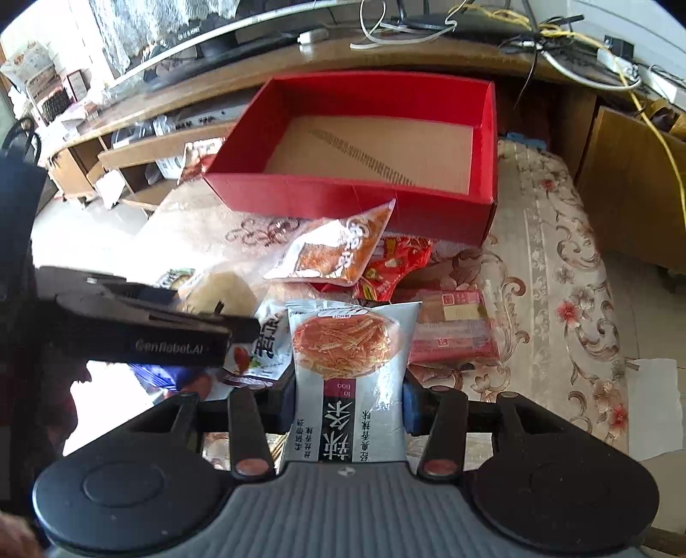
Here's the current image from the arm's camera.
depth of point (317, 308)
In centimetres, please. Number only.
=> 14.6
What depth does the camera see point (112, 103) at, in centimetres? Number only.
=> 73.2
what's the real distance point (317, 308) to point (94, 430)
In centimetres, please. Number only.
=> 28.7
